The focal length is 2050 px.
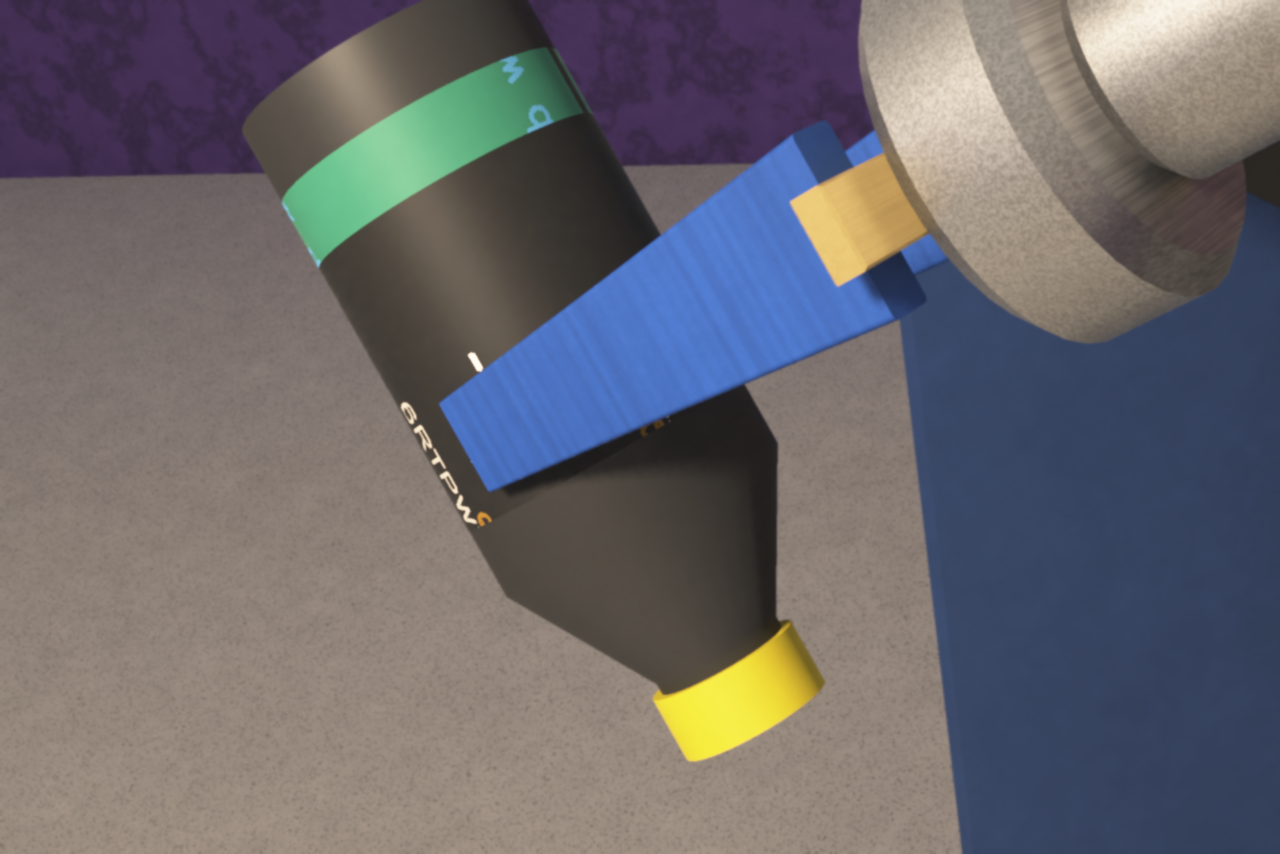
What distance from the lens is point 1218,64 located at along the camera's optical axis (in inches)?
11.07

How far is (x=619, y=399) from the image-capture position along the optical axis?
0.332 m

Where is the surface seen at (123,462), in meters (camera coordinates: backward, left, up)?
(-2.874, 0.724, -0.050)

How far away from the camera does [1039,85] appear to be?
284 millimetres

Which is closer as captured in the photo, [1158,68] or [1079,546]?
[1158,68]

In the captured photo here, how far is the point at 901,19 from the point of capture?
295 mm

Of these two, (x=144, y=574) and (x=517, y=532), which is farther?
(x=144, y=574)

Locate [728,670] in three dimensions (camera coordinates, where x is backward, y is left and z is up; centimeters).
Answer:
(-37.2, -1.6, -4.4)

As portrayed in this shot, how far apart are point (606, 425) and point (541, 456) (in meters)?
0.017

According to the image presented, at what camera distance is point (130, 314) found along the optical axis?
340.4 centimetres

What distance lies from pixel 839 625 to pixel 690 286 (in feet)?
6.239

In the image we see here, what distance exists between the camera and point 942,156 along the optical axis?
0.951 ft

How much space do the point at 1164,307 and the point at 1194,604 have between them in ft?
3.471

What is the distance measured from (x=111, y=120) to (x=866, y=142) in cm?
390.4

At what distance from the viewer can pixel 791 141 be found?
0.296 meters

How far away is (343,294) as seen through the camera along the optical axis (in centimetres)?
37.3

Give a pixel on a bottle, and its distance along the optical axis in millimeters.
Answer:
(459, 267), 356 millimeters

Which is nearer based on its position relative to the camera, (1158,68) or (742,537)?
(1158,68)
